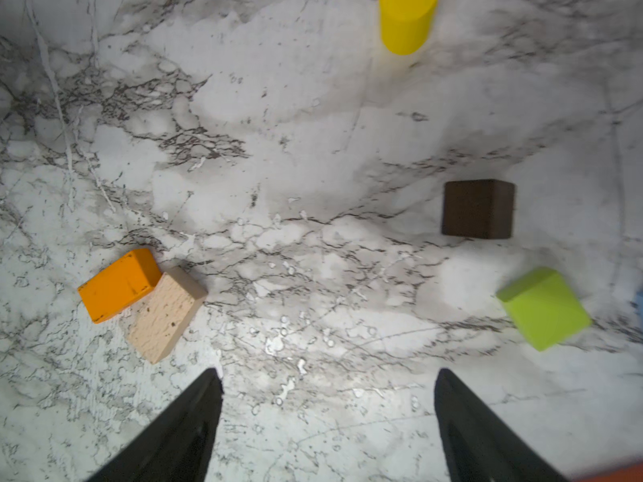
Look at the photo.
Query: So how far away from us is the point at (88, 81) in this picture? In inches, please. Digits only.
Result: 8.0
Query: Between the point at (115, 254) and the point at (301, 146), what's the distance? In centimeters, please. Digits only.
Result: 16.6
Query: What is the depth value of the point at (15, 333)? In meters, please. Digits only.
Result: 0.242
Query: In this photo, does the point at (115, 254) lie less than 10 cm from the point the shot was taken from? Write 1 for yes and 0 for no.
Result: 0
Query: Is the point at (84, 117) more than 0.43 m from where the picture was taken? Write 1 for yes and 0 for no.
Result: 0
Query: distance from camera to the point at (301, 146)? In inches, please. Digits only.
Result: 6.8
